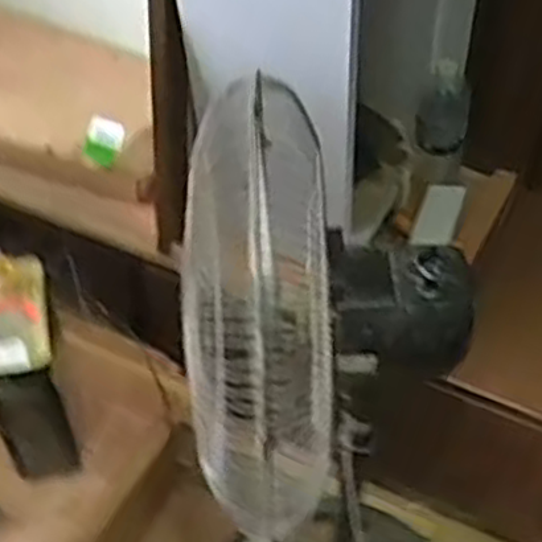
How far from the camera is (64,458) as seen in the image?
1158 mm

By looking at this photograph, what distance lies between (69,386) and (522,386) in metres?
0.732

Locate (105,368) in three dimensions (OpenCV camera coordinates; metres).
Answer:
(-0.226, 0.135, 1.240)

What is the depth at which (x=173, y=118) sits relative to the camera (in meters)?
1.137

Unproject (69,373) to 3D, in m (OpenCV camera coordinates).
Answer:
(-0.272, 0.141, 1.227)

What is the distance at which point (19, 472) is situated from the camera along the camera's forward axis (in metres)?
1.148

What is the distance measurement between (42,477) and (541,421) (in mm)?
677

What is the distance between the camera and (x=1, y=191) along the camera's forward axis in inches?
56.05

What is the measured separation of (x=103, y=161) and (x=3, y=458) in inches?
17.09

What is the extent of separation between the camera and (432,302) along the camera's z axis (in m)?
0.757

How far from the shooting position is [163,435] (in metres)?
1.203

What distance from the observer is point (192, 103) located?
1113mm

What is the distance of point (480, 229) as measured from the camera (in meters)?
1.363

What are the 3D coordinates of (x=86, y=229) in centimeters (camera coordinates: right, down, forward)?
(-27.2, -5.6, 138.2)

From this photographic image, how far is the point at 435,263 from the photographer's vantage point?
783mm
